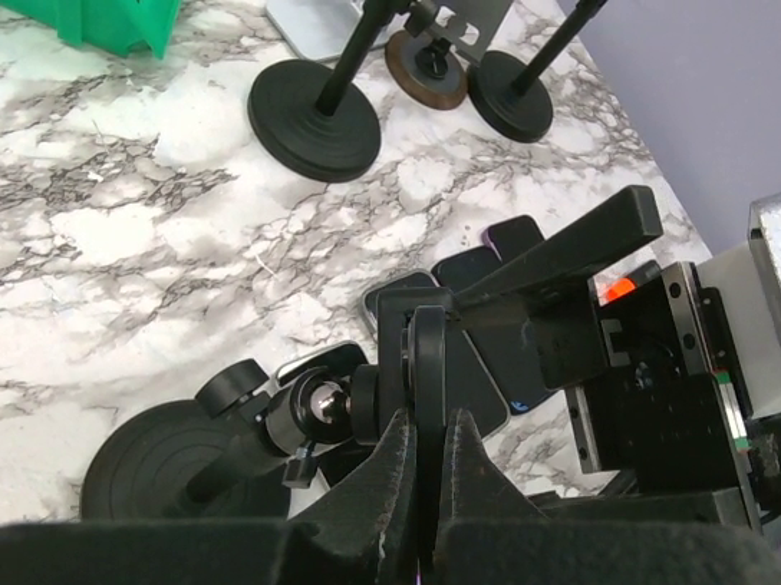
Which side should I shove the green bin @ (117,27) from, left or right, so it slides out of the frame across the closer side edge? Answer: right
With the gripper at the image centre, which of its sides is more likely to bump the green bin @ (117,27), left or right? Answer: left
